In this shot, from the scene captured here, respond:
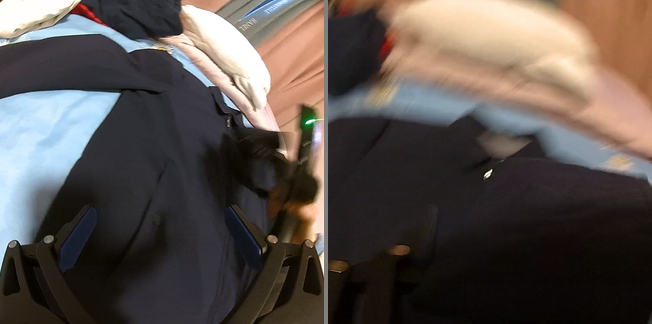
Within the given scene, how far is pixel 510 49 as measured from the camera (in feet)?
1.121

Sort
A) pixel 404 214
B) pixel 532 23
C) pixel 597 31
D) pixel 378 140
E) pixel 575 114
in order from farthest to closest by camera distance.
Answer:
pixel 597 31, pixel 575 114, pixel 532 23, pixel 378 140, pixel 404 214

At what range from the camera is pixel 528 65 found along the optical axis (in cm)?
35.6

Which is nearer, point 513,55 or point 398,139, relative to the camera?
point 398,139

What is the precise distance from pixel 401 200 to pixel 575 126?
1.195 feet

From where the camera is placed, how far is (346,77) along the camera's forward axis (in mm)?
273

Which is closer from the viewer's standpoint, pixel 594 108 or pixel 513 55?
pixel 513 55

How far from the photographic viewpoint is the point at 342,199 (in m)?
0.202

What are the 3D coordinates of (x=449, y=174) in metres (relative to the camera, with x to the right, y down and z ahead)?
(-0.054, 0.017, 0.276)

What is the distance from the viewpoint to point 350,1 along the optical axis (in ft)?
2.259

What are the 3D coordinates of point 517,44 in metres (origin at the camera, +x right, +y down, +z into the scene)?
(0.059, -0.216, 0.336)

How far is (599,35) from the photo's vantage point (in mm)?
779

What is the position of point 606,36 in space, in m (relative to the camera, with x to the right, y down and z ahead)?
(0.620, -0.613, 0.775)

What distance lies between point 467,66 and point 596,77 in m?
0.513

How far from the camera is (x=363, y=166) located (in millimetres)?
245

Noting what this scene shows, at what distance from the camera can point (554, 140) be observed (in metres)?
0.401

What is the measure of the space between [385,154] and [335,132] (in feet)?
0.328

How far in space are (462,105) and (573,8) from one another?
83.4 centimetres

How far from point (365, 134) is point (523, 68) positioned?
303mm

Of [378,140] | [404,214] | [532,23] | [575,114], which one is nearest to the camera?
[404,214]

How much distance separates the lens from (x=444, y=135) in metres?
0.321

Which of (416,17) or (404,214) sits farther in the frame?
(416,17)

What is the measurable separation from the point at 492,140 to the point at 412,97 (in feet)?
0.608
